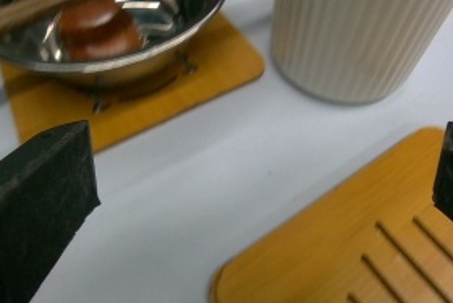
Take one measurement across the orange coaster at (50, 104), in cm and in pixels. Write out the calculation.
Real size ≈ 14.3 cm
Opposite edges: (14, 115), (262, 59)
Size in pixels = √((262 - 14)² + (115 - 59)²) = 254 px
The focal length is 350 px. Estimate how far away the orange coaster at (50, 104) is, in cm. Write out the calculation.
Depth = focal length × real size / size in pixels = 350 × 14.3 / 254 = 19.7 cm
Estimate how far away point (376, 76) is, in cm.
17.7
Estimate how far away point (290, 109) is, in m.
0.197
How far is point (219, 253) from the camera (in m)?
0.151
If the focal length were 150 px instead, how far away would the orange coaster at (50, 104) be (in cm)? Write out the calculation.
Depth = focal length × real size / size in pixels = 150 × 14.3 / 254 = 8.4 cm
